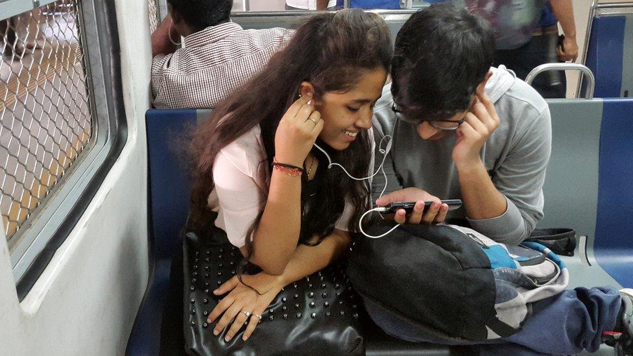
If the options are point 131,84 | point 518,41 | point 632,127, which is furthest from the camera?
point 518,41

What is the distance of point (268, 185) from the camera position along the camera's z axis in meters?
1.27

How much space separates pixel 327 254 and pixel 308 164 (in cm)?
24

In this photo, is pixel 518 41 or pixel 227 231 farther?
pixel 518 41

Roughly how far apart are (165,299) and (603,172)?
4.95 ft

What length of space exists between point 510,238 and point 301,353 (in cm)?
63

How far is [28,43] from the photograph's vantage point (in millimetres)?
1032

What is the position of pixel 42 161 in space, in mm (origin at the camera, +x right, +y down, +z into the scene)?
(-593, -36, 1160)

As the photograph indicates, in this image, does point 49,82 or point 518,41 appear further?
point 518,41

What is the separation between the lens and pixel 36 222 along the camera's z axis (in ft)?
3.39

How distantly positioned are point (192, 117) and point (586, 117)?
1.29 metres

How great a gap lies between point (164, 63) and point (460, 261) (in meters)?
1.22

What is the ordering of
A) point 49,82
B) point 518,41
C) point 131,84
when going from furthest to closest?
point 518,41 > point 131,84 > point 49,82

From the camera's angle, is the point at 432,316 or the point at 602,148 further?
the point at 602,148

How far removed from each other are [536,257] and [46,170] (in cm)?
116

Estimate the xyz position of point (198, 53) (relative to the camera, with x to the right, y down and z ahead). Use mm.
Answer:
(-422, -447, 1924)

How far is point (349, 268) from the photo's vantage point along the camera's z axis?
4.20 feet

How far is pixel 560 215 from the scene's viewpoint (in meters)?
1.87

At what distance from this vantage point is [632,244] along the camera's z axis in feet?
6.23

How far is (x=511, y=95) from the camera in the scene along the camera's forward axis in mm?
1390

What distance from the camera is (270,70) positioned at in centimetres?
123

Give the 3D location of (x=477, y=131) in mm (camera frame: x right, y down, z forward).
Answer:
(378, -110, 1259)

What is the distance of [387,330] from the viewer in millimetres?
1300
